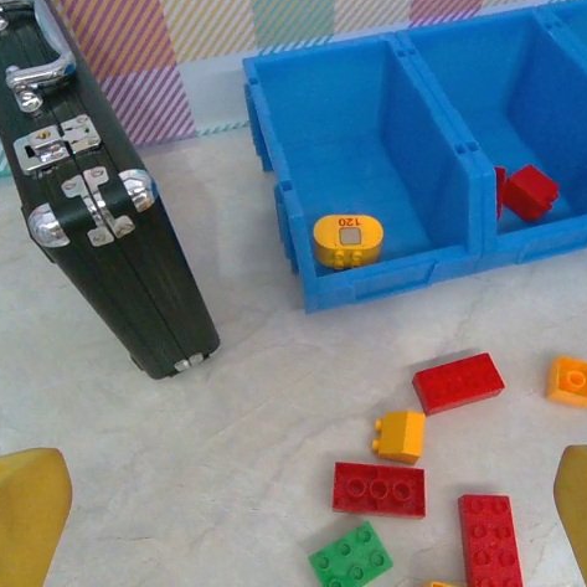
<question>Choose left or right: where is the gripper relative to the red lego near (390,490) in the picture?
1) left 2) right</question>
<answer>1)</answer>
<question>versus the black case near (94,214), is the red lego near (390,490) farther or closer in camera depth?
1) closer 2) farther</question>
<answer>2)</answer>
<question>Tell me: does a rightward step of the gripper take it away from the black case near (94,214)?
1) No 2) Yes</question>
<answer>2)</answer>
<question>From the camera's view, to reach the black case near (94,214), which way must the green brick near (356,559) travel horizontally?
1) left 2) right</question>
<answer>1)</answer>
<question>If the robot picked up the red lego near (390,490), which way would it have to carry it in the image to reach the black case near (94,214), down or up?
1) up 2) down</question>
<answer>1)</answer>
